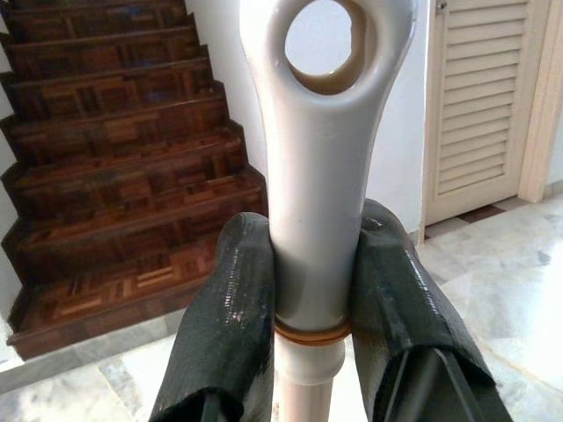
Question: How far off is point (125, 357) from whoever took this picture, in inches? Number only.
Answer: 43.5

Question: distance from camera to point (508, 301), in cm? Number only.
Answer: 108.5

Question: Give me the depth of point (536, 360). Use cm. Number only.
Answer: 90.9

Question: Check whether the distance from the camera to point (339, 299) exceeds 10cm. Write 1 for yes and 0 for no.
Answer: 0

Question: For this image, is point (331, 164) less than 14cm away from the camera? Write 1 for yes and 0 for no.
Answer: 1

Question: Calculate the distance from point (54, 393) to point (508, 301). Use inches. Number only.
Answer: 53.4

